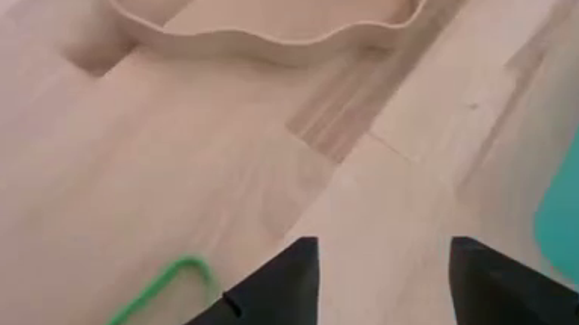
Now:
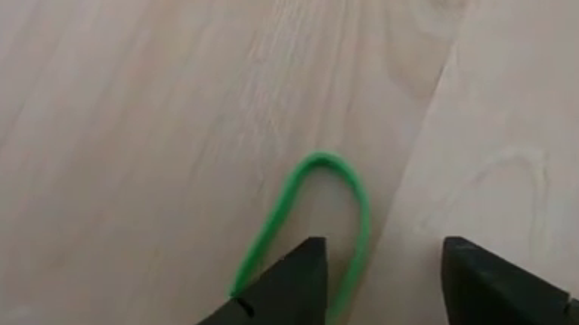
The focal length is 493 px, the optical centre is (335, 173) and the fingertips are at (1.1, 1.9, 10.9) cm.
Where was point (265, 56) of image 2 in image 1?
[182, 183]
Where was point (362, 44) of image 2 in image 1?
[247, 193]
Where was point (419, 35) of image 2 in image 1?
[286, 198]
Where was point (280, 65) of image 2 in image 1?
[190, 191]
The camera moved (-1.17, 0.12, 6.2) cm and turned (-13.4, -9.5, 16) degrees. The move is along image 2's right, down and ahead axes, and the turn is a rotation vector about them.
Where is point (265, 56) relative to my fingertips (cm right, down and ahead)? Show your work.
Match in image 1: (182, 183)
Lens distortion: small
Without the rotation = (182, 183) rotated by (13.4, 9.5, -16) degrees = (258, 99)
Shift in y = 99 - 56 = 43 px
Pixels from centre = 99 - 173 = -74 px
Depth = (focal length · move down - pixels from centre · move ahead) / shift = (493 · 0.12 - (-74) · 6.2) / 43 = (59.16 - (-458.8)) / 43 = 517.96 / 43 = 12.0 cm
Right of the camera = (x - centre x) · depth / focal length = (265 - 335) · 12.0 / 493 = -1.7 cm
Down from the camera = (y - centre y) · depth / focal length = (56 - 173) · 12.0 / 493 = -2.8 cm
From the fingertips = (right, down, depth) - fingertips = (-1.7, -2.8, 12.0) - (1.1, 1.9, 10.9) = (-2.8, -4.7, 1.1) cm
Between the fingers? no
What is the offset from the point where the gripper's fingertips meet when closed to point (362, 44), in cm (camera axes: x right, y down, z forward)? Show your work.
Match in image 1: (247, 193)
Lens distortion: small
Without the rotation = (247, 193) rotated by (13.4, 9.5, -16) degrees = (321, 91)
Shift in y = 91 - 44 = 47 px
Pixels from centre = 91 - 173 = -82 px
Depth = (focal length · move down - pixels from centre · move ahead) / shift = (493 · 0.12 - (-82) · 6.2) / 47 = (59.16 - (-508.4)) / 47 = 567.56 / 47 = 12.1 cm
Right of the camera = (x - centre x) · depth / focal length = (362 - 335) · 12.1 / 493 = 0.7 cm
Down from the camera = (y - centre y) · depth / focal length = (44 - 173) · 12.1 / 493 = -3.2 cm
From the fingertips = (right, down, depth) - fingertips = (0.7, -3.2, 12.1) - (1.1, 1.9, 10.9) = (-0.4, -5.1, 1.2) cm
Between the fingers? no
